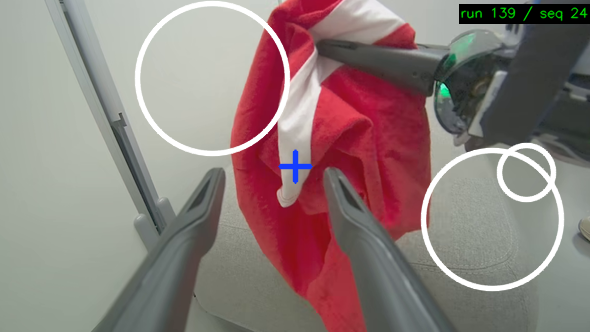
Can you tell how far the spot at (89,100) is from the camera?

53.3 cm.

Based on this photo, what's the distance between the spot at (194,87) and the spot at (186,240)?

84.7 cm.

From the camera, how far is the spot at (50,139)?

47.0 cm.

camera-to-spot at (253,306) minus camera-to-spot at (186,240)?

37.1 cm.

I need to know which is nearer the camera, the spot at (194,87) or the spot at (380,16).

The spot at (380,16).

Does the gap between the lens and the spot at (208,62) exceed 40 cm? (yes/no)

Yes.

